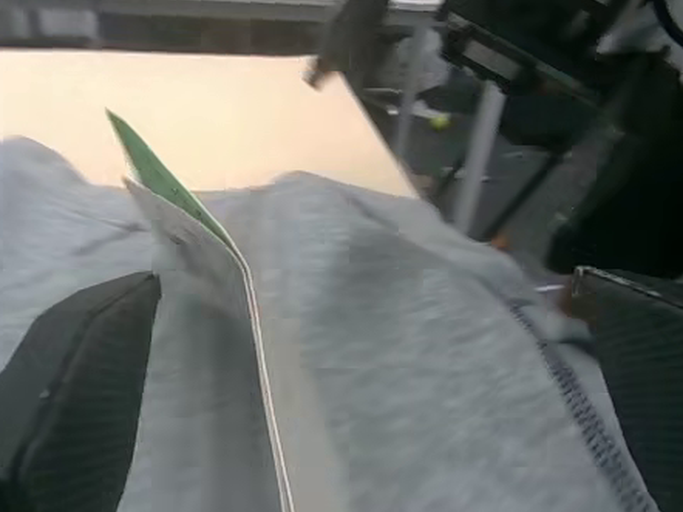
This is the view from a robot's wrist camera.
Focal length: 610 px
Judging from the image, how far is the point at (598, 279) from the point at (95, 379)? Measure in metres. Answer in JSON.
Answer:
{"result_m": 0.076}
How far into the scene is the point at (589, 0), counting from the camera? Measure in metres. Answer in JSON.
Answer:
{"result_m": 0.201}
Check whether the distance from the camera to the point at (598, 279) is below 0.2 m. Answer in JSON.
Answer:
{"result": true}
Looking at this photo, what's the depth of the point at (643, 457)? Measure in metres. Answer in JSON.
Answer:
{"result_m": 0.084}
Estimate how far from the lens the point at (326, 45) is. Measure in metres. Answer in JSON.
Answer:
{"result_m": 0.210}
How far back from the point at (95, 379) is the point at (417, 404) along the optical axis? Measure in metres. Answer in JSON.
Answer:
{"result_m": 0.104}
